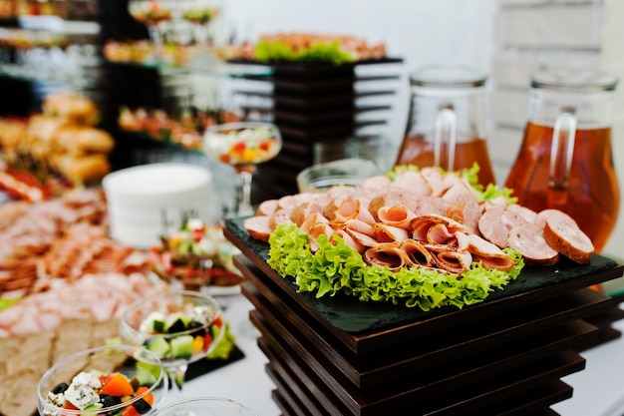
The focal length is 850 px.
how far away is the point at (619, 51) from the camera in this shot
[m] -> 1.219 m
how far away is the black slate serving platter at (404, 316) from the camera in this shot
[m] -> 0.711 m
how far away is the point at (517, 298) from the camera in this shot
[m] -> 0.744 m
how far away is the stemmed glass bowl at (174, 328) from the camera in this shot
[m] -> 0.907 m
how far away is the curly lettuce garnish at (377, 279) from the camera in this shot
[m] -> 0.721 m
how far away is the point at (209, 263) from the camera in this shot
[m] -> 1.159 m
